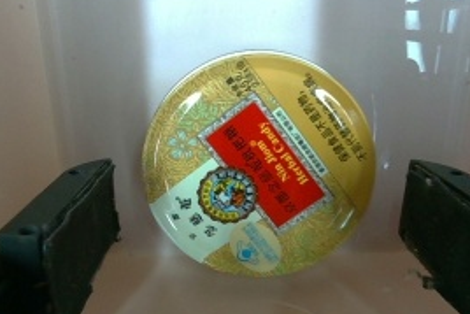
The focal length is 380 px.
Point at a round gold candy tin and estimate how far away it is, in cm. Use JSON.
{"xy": [258, 155], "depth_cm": 11.1}
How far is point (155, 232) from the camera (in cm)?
14.4
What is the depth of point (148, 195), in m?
0.12
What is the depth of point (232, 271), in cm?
12.1
